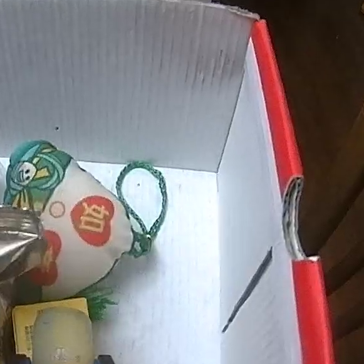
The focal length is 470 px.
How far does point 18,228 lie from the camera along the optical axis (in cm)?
16.6

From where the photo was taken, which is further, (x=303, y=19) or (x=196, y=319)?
(x=303, y=19)

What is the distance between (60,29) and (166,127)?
78 millimetres

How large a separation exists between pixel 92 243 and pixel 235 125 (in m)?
0.096

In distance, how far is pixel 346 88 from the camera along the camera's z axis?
1681mm

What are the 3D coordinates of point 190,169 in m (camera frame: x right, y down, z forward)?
(0.005, -0.007, 0.278)

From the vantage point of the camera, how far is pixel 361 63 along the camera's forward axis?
5.991ft

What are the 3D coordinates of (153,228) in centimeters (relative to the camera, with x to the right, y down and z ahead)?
(-1.5, 2.5, 24.9)

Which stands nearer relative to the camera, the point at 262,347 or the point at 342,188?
the point at 262,347

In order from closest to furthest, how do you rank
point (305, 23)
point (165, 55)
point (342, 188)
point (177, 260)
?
point (165, 55) → point (177, 260) → point (342, 188) → point (305, 23)

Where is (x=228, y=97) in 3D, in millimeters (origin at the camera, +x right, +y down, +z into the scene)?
(25, -43, 236)

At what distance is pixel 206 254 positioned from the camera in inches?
9.68

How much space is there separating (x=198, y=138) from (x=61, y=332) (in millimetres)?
146

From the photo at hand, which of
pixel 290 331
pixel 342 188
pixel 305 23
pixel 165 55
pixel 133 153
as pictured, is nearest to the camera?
pixel 290 331

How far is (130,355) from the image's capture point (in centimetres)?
20.4

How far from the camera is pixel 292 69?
1.687 m

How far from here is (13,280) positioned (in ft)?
0.541

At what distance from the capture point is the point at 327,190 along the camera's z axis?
49.5 centimetres

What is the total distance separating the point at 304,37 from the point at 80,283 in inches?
74.18

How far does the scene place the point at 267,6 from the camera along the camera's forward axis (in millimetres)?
1977

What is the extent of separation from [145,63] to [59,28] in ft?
0.146

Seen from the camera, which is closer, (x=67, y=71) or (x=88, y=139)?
(x=67, y=71)

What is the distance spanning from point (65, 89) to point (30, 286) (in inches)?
4.19
